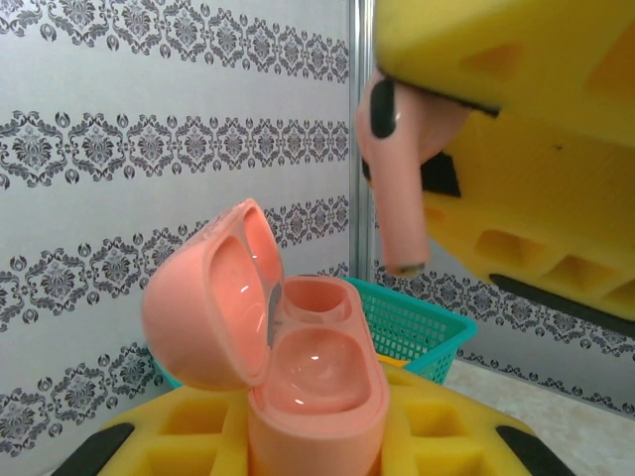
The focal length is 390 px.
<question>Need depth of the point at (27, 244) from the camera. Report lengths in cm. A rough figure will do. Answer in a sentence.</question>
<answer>The distance from the camera to the point at (27, 244) is 38 centimetres.</answer>
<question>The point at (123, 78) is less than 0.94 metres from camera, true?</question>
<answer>Yep</answer>
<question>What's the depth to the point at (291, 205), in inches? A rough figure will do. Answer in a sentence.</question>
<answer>The distance between the lens and the point at (291, 205) is 25 inches.</answer>
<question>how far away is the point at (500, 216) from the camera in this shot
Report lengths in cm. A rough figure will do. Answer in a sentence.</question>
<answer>The point at (500, 216) is at a depth of 6 centimetres.</answer>
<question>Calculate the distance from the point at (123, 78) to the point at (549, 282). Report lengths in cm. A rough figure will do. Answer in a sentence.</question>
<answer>The distance separating the point at (123, 78) and the point at (549, 282) is roughly 47 centimetres.</answer>
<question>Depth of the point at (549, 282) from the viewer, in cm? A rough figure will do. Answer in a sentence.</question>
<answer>The point at (549, 282) appears at a camera distance of 7 centimetres.</answer>
